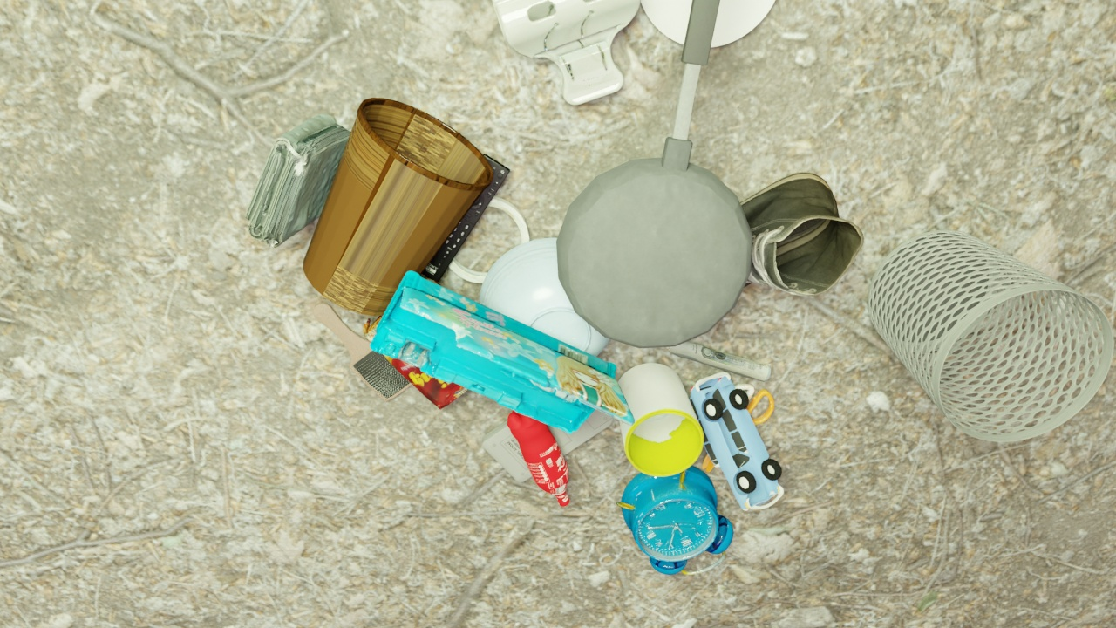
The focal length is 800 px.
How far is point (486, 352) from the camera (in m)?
0.700
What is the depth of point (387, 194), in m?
0.685
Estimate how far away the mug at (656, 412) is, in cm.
87.1
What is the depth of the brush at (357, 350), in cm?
86.8
